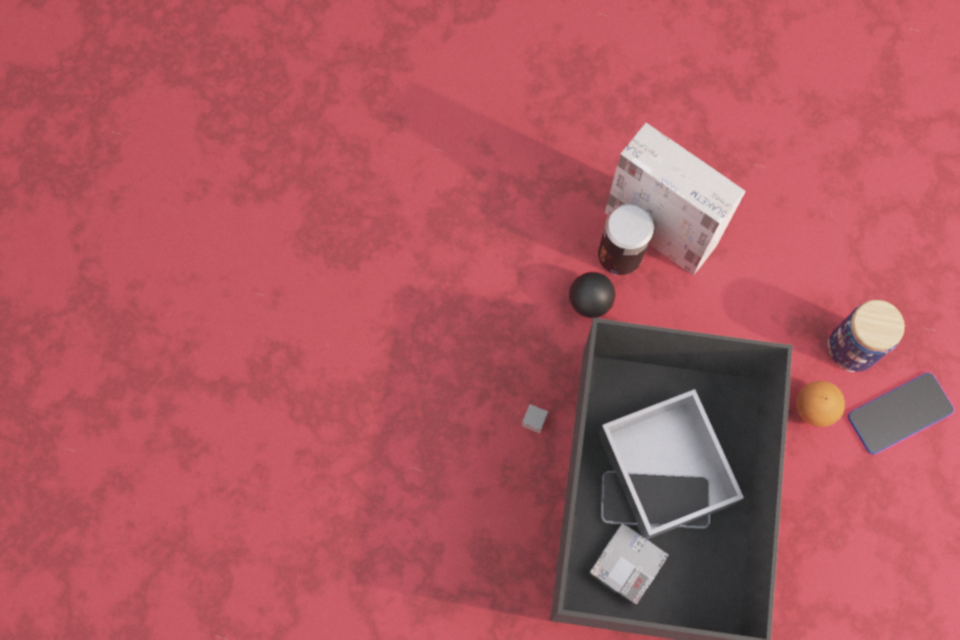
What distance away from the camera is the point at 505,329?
5.930 feet

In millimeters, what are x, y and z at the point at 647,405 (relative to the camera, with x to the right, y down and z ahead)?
(236, 121, 1773)

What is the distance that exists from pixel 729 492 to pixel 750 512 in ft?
0.150

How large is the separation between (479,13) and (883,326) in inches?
30.56

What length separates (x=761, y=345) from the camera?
162.8 cm

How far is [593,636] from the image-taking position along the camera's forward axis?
1.685 metres

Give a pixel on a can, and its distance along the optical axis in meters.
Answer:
(625, 239), 1.717 meters

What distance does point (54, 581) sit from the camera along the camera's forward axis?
1705 mm

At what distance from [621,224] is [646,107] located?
273 mm

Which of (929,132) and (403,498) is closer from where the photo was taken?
(403,498)

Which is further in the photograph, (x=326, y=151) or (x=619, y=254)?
(x=326, y=151)

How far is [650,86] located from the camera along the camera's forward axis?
1.918 meters

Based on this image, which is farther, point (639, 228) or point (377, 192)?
point (377, 192)

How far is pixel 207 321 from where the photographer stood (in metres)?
1.810

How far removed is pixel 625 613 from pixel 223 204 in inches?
32.52

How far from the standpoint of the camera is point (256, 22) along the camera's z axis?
76.70 inches

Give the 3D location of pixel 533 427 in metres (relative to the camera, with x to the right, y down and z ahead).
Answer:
(0.074, 0.149, 1.744)

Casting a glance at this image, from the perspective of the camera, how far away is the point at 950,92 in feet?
6.286
